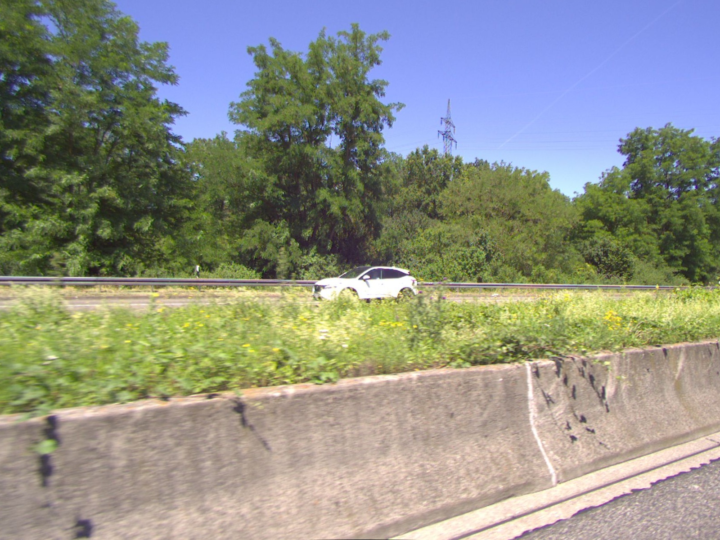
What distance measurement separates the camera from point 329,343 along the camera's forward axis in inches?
115

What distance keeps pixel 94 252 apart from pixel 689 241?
186 ft

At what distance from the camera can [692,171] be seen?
49145 millimetres

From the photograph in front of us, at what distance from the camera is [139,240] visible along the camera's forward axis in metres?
26.3

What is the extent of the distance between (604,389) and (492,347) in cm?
133

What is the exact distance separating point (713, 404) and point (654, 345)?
100cm

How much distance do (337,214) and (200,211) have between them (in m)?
7.83

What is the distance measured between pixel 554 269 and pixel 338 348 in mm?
38752

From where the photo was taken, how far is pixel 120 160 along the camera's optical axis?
26032mm

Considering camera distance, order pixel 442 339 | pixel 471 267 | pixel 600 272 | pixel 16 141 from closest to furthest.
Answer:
pixel 442 339 → pixel 16 141 → pixel 471 267 → pixel 600 272

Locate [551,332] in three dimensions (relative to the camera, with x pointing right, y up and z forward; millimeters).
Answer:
(1625, -512, 3741)

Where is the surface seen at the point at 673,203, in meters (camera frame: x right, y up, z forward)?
(35.06, 7.13, 49.10)

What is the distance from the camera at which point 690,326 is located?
17.0 ft

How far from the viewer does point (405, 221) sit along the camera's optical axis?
66.0m

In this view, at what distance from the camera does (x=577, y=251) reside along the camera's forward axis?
46.7m

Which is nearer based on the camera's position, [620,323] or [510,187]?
[620,323]

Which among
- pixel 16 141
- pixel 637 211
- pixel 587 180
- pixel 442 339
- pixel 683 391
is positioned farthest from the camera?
pixel 587 180

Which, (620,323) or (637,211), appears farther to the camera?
(637,211)

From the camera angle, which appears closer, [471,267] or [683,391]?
[683,391]

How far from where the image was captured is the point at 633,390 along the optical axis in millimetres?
4088

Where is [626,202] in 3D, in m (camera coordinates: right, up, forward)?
(30.76, 7.53, 50.90)

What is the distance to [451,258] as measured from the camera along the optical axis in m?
32.7

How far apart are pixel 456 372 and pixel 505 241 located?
36395mm
